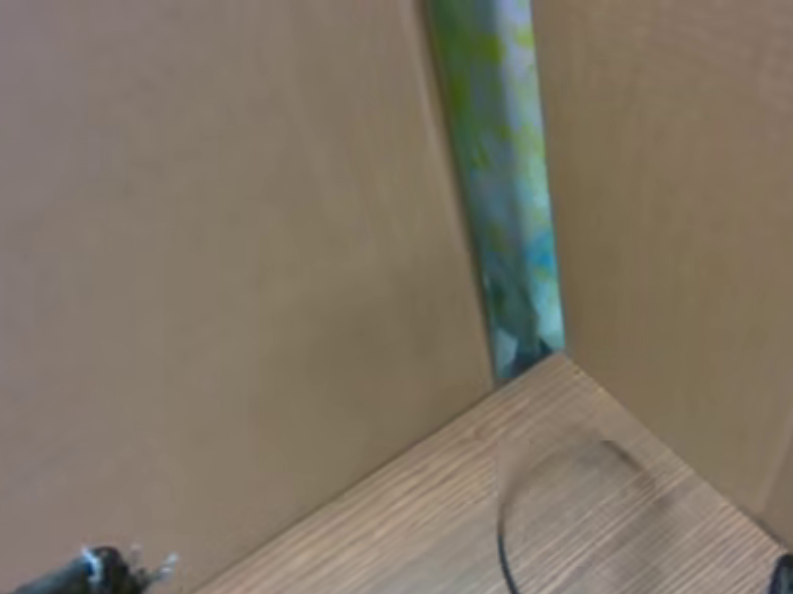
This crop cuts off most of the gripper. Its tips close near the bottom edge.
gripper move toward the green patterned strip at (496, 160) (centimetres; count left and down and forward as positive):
-2.1, -1.1, 36.4
